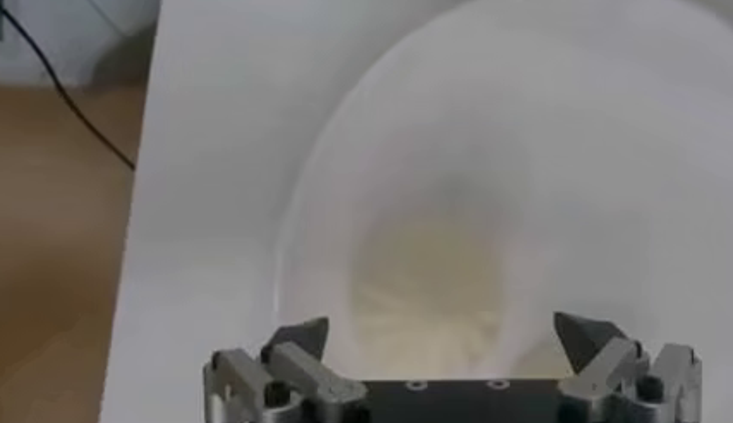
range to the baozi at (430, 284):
292 mm
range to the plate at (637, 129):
291 mm
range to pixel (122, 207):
1031 mm
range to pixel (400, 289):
290 mm
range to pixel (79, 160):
1020 mm
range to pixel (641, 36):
274 mm
